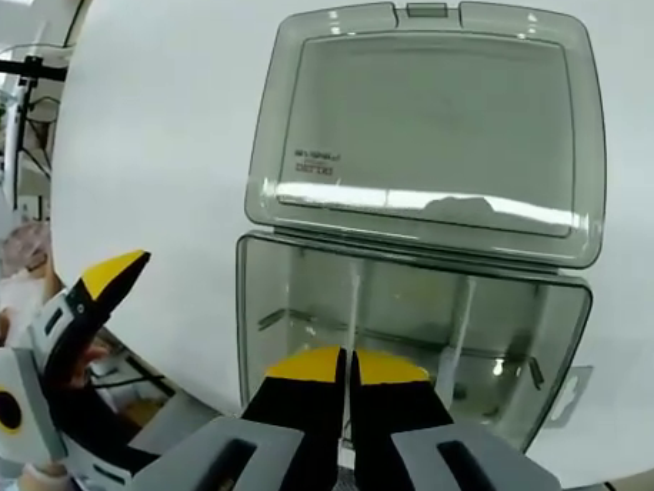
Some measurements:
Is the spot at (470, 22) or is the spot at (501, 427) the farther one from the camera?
The spot at (501, 427).

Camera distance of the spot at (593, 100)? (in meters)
Around 0.079 metres.

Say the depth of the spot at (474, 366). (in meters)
Around 0.147 metres.

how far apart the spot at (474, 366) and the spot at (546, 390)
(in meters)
Around 0.051 metres.

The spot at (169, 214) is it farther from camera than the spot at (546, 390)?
Yes.

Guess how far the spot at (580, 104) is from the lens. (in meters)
Around 0.085 metres.

